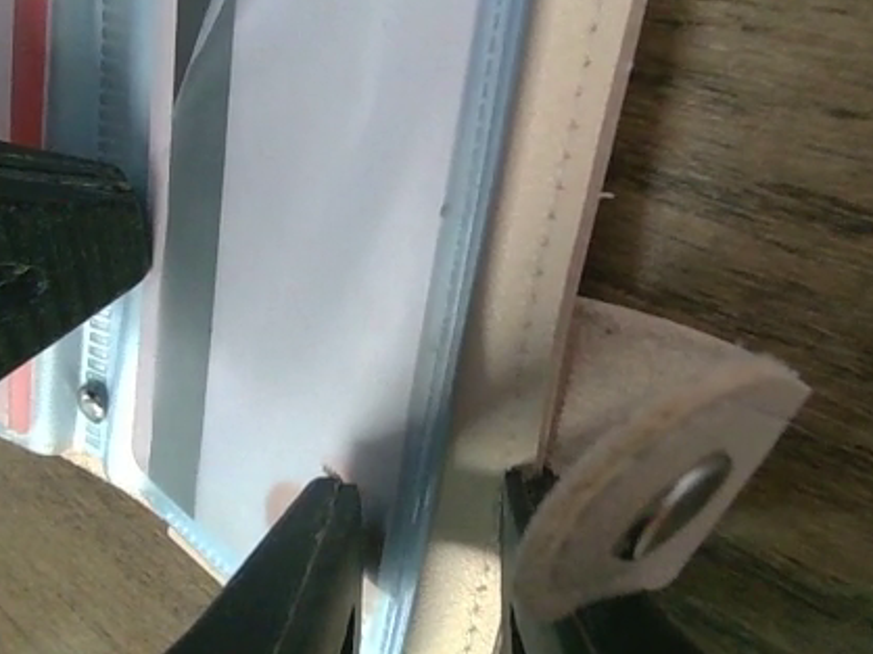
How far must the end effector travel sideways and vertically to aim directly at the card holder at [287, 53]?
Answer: left 1.6 cm and up 5.1 cm
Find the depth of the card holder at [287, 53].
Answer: 9.3 cm
